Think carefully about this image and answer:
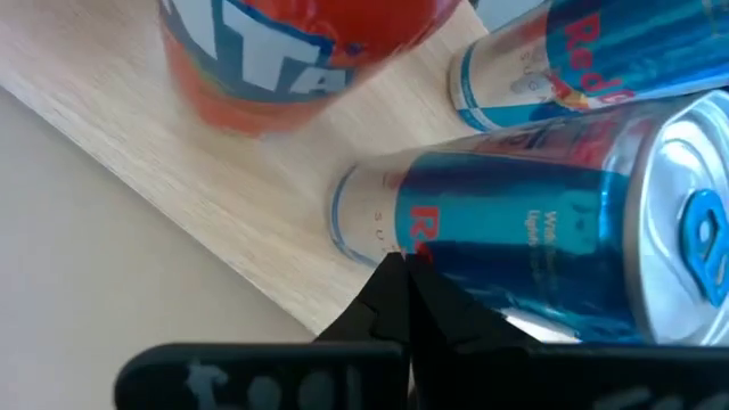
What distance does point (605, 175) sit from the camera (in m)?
0.07

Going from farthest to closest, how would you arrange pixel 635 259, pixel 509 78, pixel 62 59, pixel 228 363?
pixel 509 78, pixel 62 59, pixel 635 259, pixel 228 363

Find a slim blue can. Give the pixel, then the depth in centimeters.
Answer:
(535, 228), 7.9 centimeters

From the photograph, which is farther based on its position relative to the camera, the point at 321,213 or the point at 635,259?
the point at 321,213

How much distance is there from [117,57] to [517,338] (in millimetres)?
162

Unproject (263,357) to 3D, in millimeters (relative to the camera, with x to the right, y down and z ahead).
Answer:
(-10, 14, 34)

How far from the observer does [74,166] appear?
0.493ft

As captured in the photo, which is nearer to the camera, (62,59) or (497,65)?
(62,59)

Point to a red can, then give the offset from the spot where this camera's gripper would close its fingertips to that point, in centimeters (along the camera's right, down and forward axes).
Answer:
[285, 57], offset (-2.7, -4.7, -3.9)

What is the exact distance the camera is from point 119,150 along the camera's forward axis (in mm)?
139

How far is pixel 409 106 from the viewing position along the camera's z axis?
0.20m

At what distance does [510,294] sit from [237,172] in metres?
0.12

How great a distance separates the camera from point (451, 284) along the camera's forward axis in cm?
8.3

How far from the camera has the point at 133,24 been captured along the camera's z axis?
140 mm

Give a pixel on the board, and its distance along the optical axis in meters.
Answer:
(228, 195), 0.158 meters

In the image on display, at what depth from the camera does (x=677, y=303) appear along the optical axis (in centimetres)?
7.2

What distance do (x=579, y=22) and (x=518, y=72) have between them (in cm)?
3.2

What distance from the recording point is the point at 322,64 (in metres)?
0.07

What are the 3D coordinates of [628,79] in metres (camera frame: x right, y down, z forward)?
(0.096, -0.048, 0.136)

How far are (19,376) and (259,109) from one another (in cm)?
14.6
